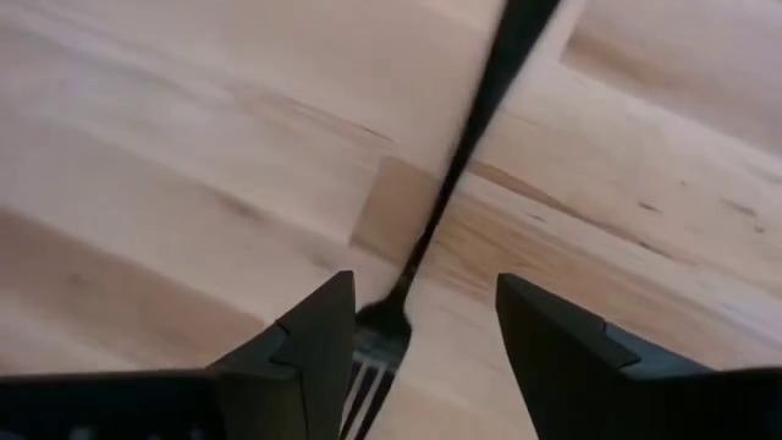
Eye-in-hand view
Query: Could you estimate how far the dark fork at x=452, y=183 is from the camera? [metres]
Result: ~0.149 metres.
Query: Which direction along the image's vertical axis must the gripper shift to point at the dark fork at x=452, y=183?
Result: Up.
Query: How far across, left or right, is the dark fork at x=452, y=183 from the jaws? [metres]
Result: Right by 0.010 metres.
